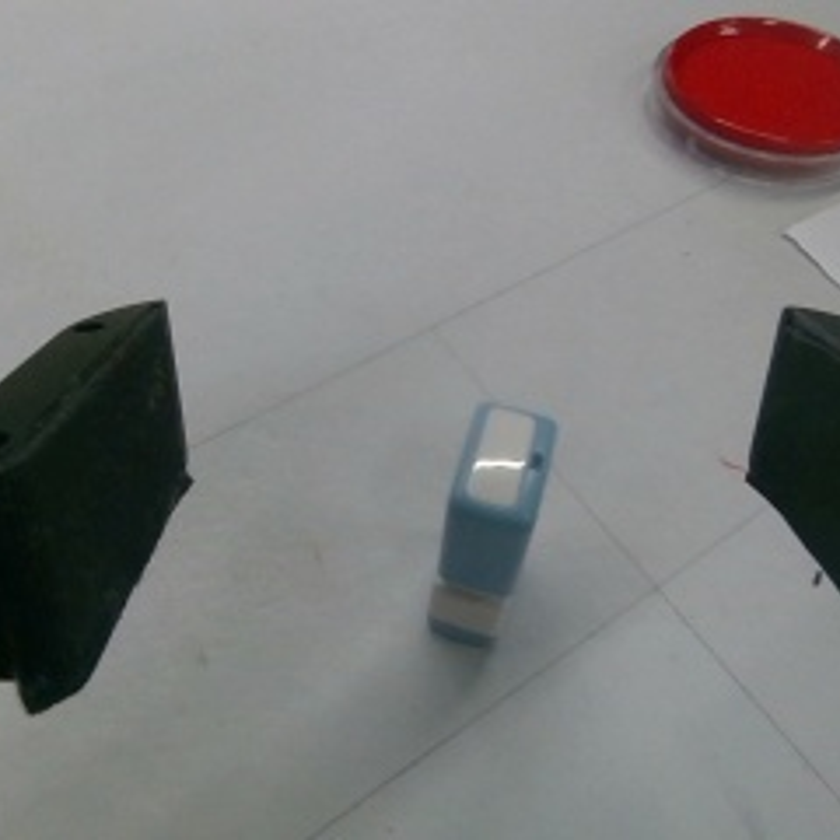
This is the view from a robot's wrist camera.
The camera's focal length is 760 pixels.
Prompt: Let me know the depth of the small blue-and-white stamp-like block. I need it in metres. A rough figure will do.
Response: In this image, the depth of the small blue-and-white stamp-like block is roughly 0.12 m.

Prompt: Across, is the small blue-and-white stamp-like block bigger than 0.026 m? Answer yes or no.
Response: no

